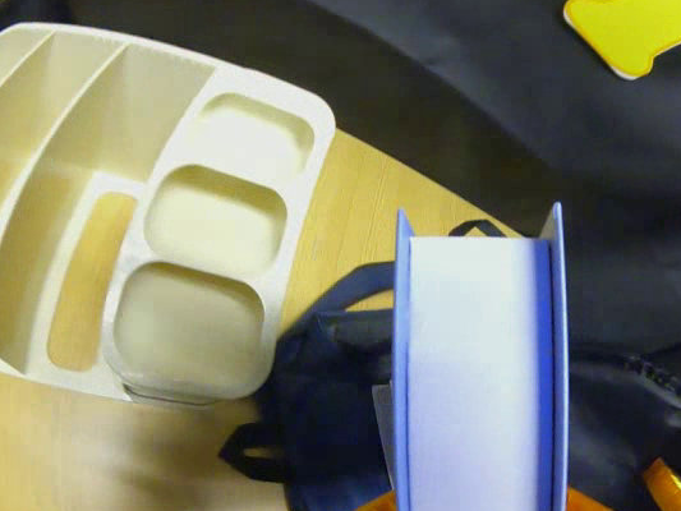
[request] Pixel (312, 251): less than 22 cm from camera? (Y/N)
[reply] N
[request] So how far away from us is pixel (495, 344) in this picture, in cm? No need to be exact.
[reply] 9
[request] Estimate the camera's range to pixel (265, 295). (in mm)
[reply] 271
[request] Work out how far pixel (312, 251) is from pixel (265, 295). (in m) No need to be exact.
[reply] 0.20
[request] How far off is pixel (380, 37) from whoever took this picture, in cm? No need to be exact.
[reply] 42
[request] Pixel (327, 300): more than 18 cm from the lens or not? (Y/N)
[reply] Y
